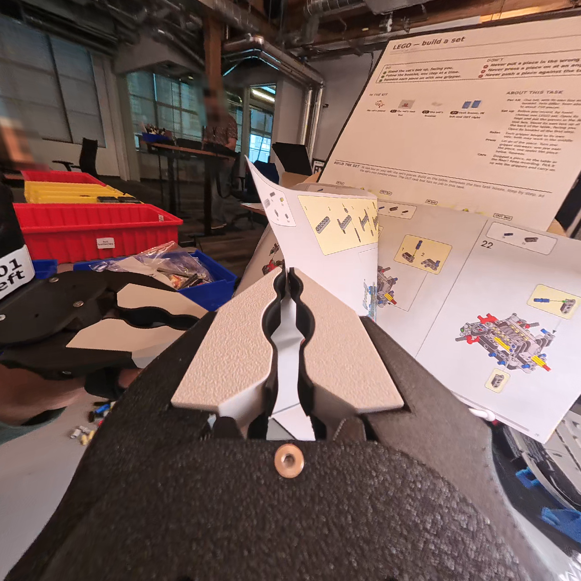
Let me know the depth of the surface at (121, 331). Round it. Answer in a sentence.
From the lens, the surface at (121, 331) is about 16cm away.
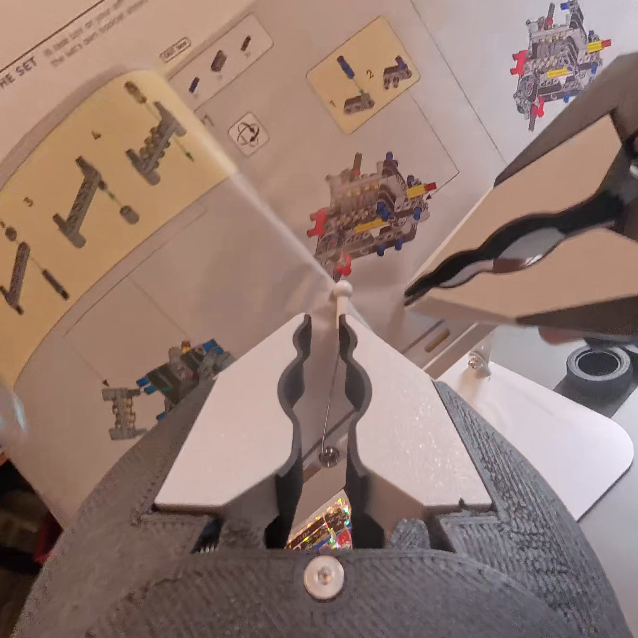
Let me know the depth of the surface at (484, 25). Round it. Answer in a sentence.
From the lens, the surface at (484, 25) is about 20cm away.
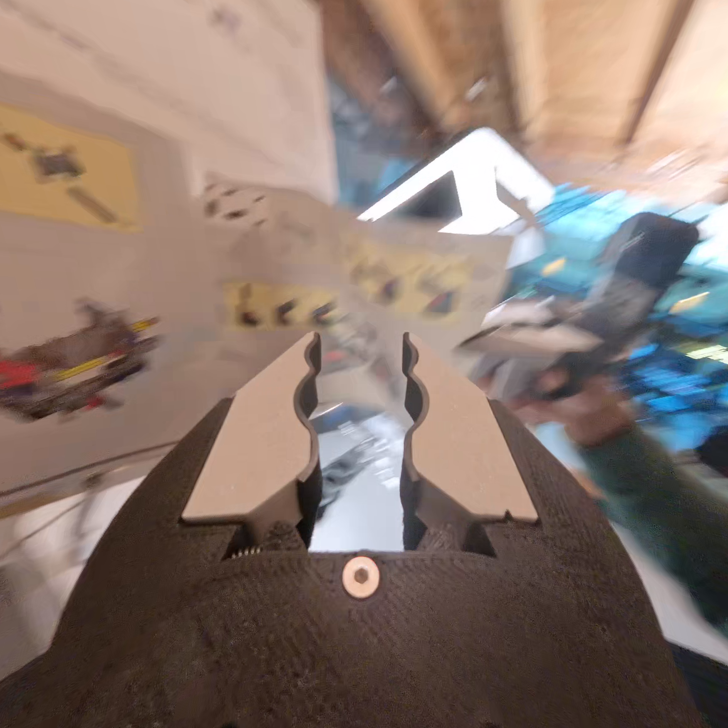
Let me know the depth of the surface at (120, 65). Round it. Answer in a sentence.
From the lens, the surface at (120, 65) is about 19cm away.
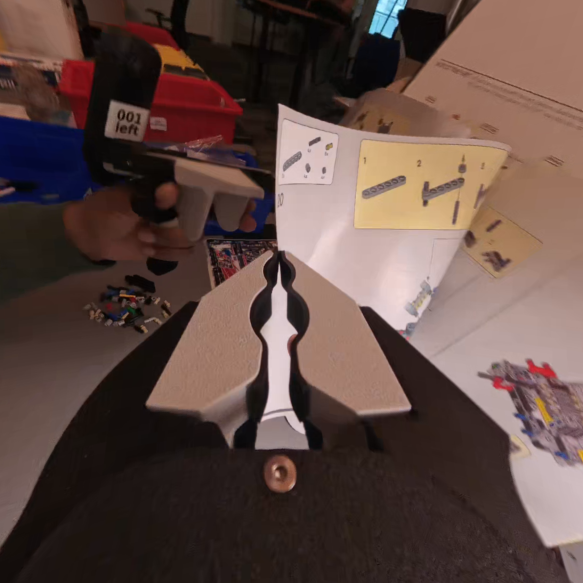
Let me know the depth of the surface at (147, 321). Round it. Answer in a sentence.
From the lens, the surface at (147, 321) is about 42cm away.
